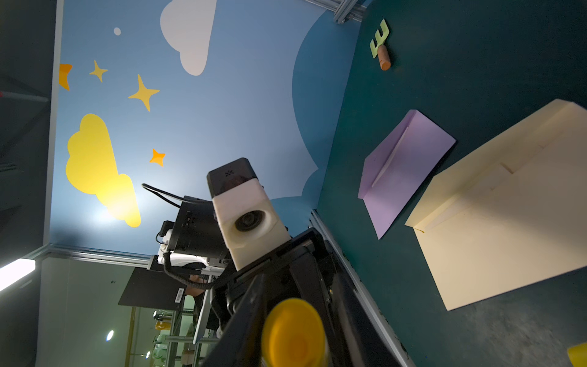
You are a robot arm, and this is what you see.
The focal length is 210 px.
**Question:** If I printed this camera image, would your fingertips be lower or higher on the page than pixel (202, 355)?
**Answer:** higher

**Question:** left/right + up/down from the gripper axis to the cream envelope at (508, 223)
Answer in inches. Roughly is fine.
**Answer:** 9 inches to the right / 2 inches down

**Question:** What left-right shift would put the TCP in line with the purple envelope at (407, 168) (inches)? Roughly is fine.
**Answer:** 8 inches to the right

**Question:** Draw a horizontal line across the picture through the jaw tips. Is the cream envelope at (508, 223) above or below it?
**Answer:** above

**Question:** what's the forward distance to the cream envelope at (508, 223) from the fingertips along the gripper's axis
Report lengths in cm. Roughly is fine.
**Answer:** ~11 centimetres

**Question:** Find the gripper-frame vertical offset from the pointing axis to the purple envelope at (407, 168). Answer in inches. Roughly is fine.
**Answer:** 3 inches down

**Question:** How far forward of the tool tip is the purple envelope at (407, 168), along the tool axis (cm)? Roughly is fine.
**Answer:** ~28 centimetres

